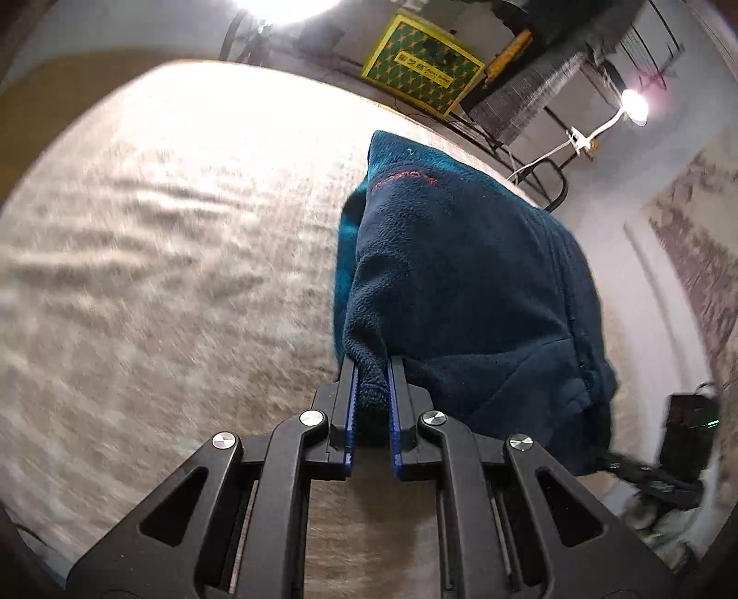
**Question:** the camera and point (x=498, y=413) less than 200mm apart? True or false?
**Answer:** True.

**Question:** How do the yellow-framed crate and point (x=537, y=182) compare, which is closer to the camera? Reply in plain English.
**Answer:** Checking the yellow-framed crate against point (x=537, y=182), the one with less depth is the yellow-framed crate.

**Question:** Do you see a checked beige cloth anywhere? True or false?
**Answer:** True.

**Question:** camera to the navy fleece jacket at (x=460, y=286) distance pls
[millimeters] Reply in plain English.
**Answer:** The z-distance from the camera to the navy fleece jacket at (x=460, y=286) is 147mm.

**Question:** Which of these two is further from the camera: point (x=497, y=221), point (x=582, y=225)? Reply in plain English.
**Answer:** For point (x=497, y=221) versus point (x=582, y=225), the deeper object is point (x=582, y=225).

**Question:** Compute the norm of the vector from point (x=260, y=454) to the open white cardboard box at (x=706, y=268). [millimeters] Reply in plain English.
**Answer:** The camera can't see the open white cardboard box from here.

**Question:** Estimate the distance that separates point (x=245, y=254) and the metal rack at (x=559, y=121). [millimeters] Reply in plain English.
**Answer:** The estimated distance from the metal rack at (x=559, y=121) to point (x=245, y=254) is 1297mm.

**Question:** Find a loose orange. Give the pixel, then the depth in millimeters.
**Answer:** This photo doesn't show any loose orange.

